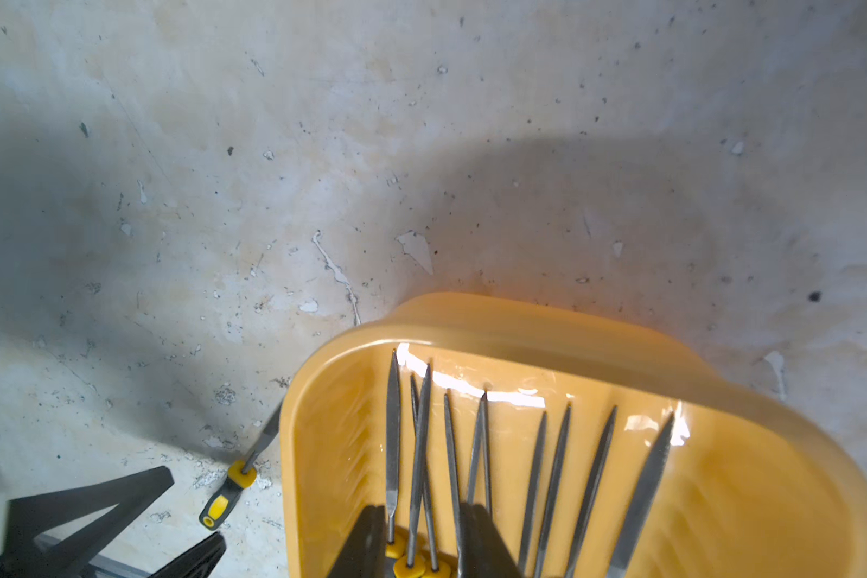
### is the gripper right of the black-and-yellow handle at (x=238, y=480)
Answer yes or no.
yes

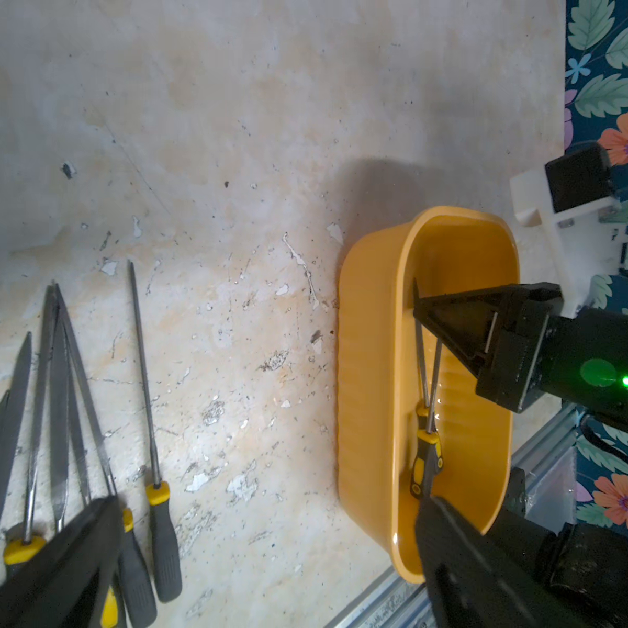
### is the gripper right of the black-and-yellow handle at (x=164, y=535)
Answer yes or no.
yes

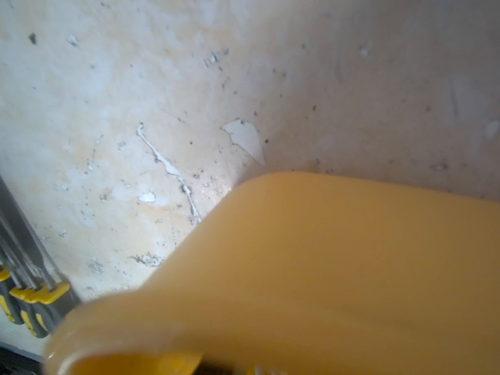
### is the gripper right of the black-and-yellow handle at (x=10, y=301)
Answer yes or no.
yes

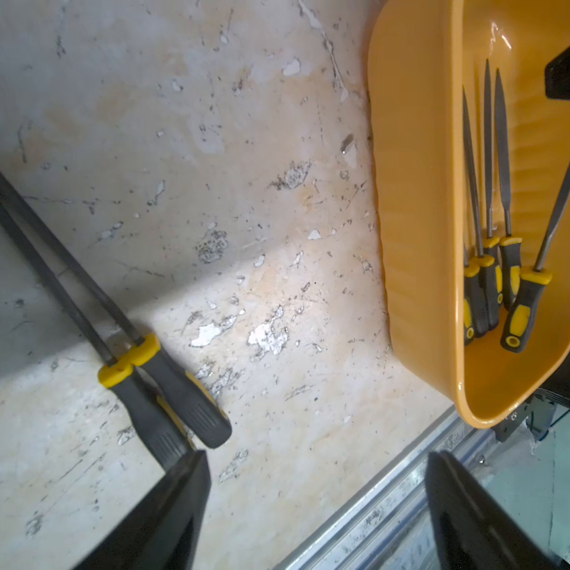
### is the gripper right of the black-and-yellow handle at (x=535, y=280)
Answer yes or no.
no

